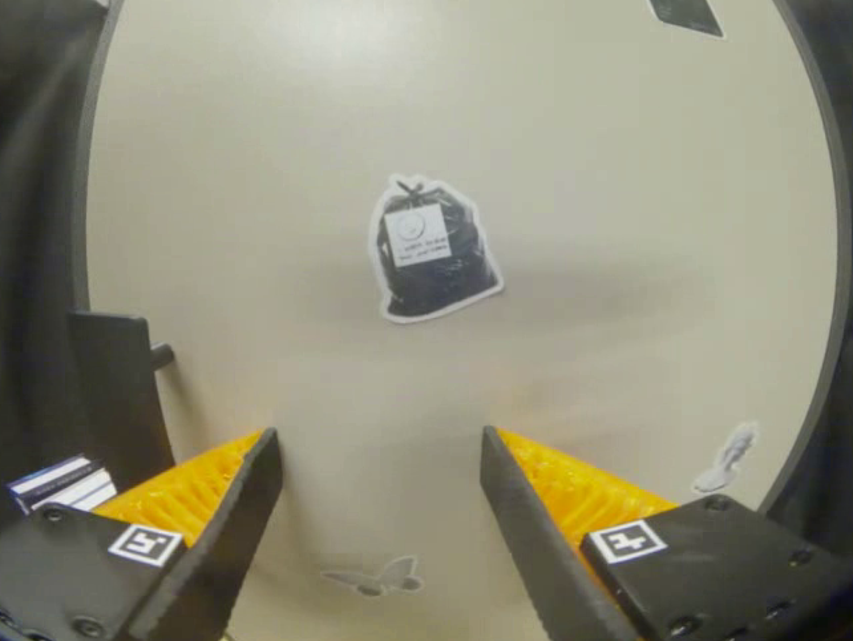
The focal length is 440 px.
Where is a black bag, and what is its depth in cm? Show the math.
Pixel: (433, 282)
Endpoints: (379, 260), (477, 225)
Apparent span = sqrt((477 - 379)^2 + (260 - 225)^2) = 104 px
Real span ≈ 3.2 cm
Distance = focal length * real span / apparent span = 440 * 3.2 / 104 = 13.5 cm
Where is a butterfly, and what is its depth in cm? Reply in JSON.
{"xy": [392, 581], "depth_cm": 13.8}
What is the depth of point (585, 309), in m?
0.132
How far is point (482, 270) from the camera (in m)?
0.132
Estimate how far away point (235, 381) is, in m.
0.135
